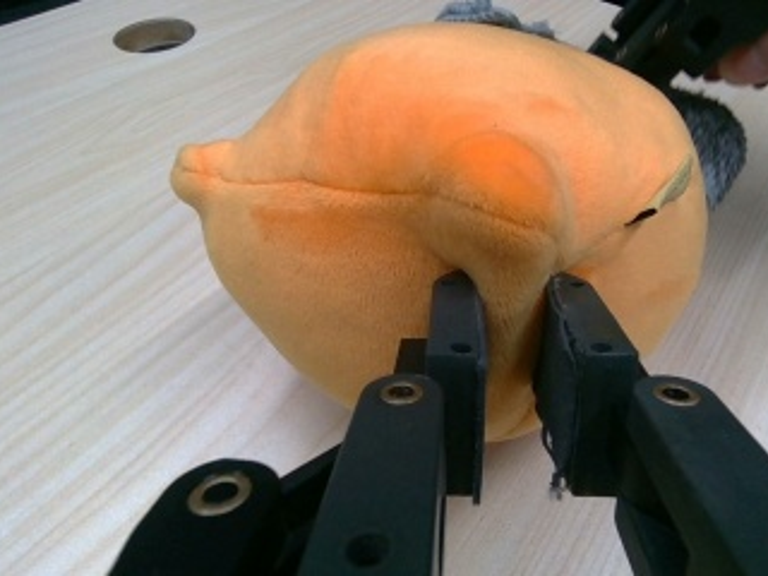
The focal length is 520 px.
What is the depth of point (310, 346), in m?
0.112
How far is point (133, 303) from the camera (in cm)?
20.1
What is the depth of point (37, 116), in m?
0.278
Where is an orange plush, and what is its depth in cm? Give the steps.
Position in the image: (462, 150)
Edge pixels: (348, 45), (538, 330)
Apparent size = sqrt((538 - 348)^2 + (330 - 45)^2) = 343 px
Physical size ≈ 6.4 cm
Distance from the camera = focal length * physical size / apparent size = 520 * 6.4 / 343 = 9.7 cm
